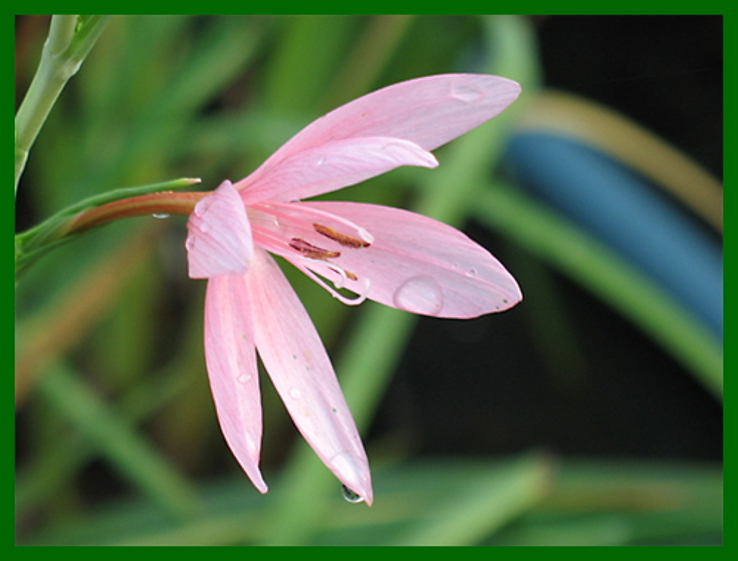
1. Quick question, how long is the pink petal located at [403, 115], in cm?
3.4 cm
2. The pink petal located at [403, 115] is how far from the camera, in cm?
12.9 cm
